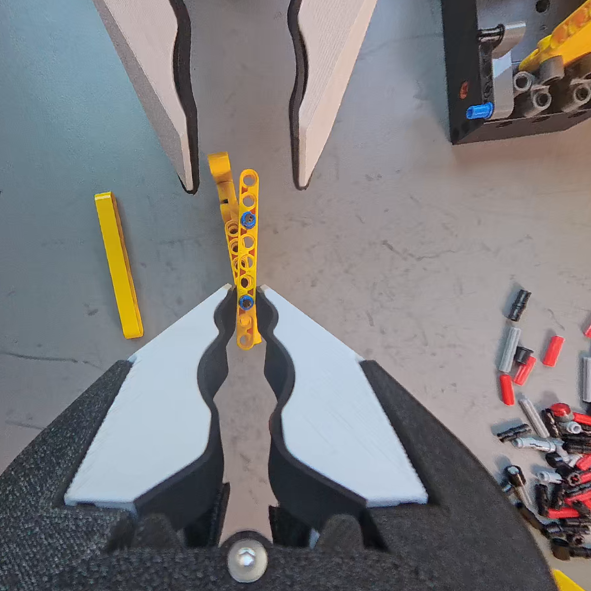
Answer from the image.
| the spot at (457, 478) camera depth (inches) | 2.7 |
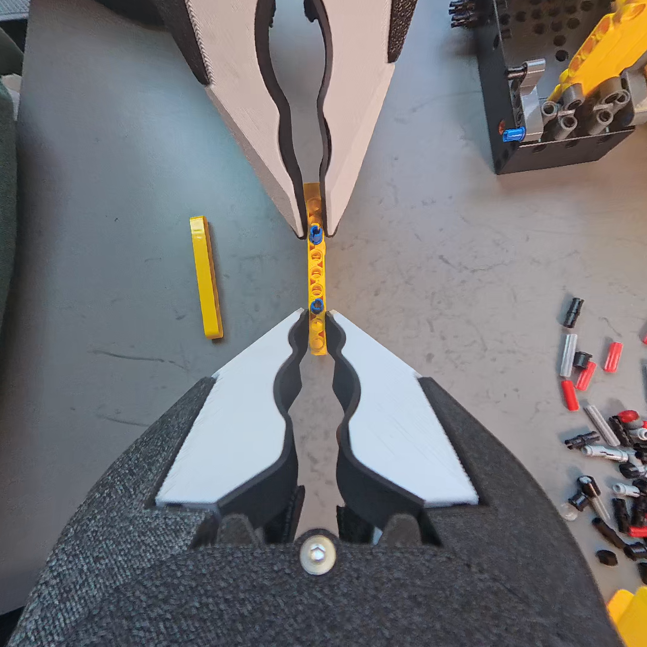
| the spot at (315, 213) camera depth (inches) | 6.1 |
